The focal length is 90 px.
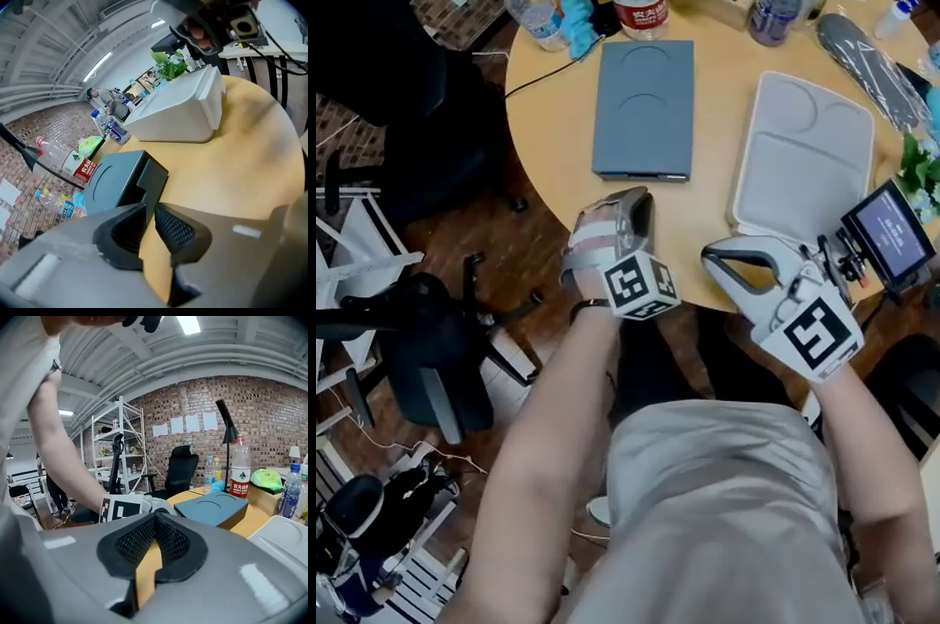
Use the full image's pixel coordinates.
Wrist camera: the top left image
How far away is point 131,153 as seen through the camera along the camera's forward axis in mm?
149

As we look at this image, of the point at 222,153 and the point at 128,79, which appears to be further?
the point at 128,79

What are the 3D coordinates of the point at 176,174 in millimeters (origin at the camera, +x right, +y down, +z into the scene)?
(38, 33, 147)

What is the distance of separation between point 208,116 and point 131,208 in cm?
15.6

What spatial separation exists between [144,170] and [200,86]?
0.149 meters

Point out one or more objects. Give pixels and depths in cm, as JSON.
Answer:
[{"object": "box", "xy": [109, 181], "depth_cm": 14.3}]

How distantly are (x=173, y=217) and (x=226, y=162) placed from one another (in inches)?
3.73

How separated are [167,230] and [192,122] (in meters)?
0.143

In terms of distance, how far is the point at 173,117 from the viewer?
139 mm

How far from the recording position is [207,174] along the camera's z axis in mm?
112

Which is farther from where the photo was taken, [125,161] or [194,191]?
[125,161]

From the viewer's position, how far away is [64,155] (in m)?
0.233

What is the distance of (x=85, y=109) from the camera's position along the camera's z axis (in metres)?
2.344

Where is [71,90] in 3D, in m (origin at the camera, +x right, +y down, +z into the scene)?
(-2.295, -1.844, 1.685)

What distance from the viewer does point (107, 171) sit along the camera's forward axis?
0.172 meters

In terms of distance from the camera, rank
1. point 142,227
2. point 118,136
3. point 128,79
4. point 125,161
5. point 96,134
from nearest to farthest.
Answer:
point 142,227 → point 125,161 → point 118,136 → point 96,134 → point 128,79

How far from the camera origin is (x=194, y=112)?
11.6cm

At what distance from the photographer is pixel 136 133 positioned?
28.0 centimetres
